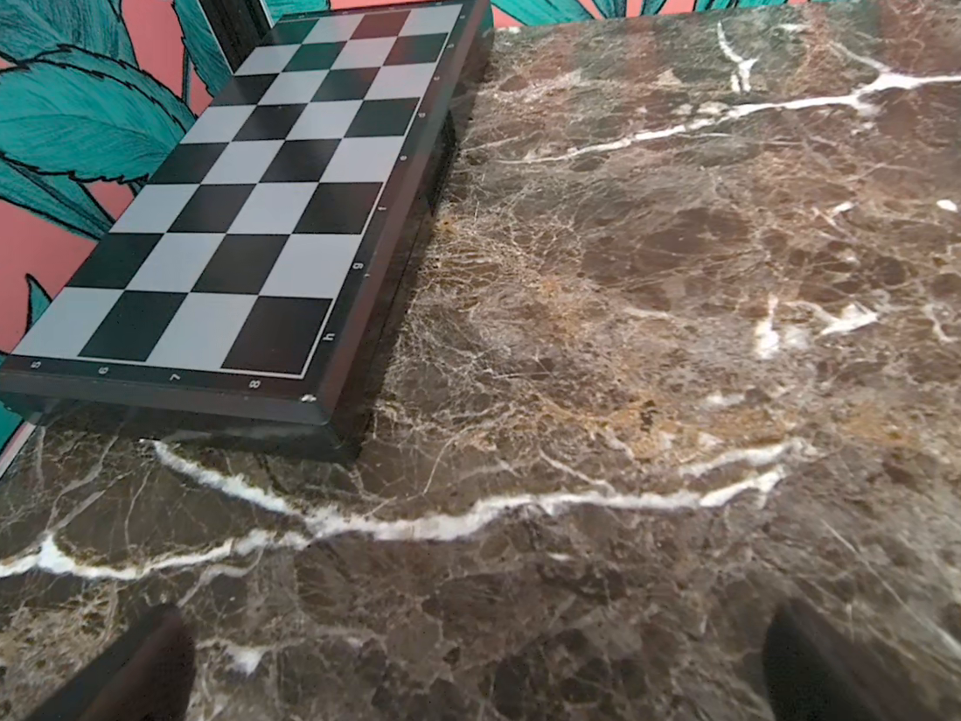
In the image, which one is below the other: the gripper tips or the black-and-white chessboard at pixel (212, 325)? The gripper tips.
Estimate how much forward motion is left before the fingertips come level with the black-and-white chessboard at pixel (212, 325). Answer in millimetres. Roughly 131 millimetres.
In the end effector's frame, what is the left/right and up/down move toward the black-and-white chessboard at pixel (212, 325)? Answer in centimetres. Left 9.8 centimetres; down 2.1 centimetres.
